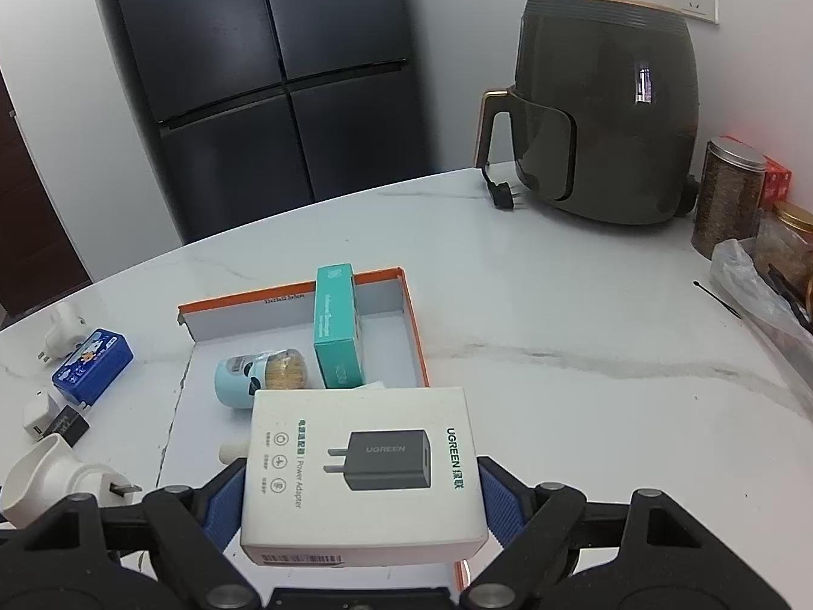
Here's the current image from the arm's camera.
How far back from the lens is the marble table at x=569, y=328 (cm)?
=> approximately 39.2 cm
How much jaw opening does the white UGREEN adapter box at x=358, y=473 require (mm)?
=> approximately 66 mm
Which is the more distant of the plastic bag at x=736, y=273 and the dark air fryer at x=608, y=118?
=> the dark air fryer
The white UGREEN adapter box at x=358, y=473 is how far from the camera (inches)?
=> approximately 4.9 in
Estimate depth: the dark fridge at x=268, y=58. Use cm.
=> approximately 108.1 cm
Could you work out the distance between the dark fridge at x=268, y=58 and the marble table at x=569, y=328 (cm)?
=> approximately 119.1 cm
